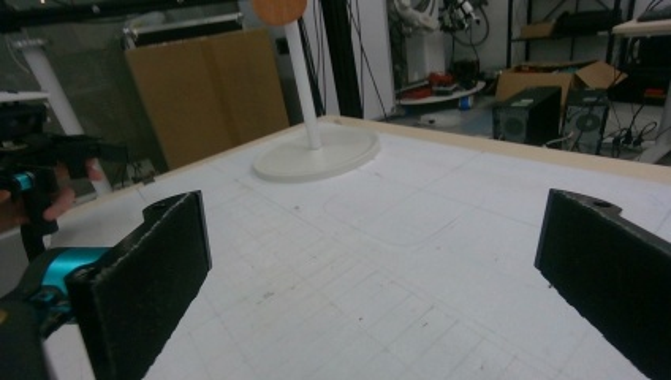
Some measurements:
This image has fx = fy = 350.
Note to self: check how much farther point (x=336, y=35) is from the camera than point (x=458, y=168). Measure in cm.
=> 102.4
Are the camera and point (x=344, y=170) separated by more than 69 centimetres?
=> Nope
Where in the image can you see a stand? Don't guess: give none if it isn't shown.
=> (x=317, y=155)
